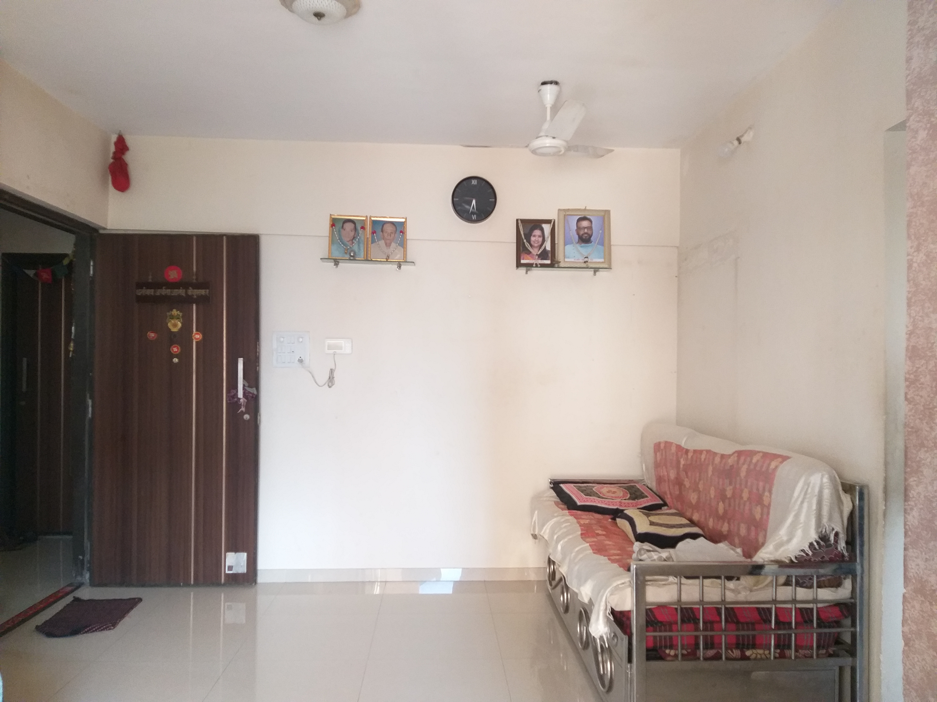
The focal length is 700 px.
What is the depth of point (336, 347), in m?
4.210
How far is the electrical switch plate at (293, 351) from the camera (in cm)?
421.0
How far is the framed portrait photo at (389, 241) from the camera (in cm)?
425.2
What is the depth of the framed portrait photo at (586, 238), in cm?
425.1
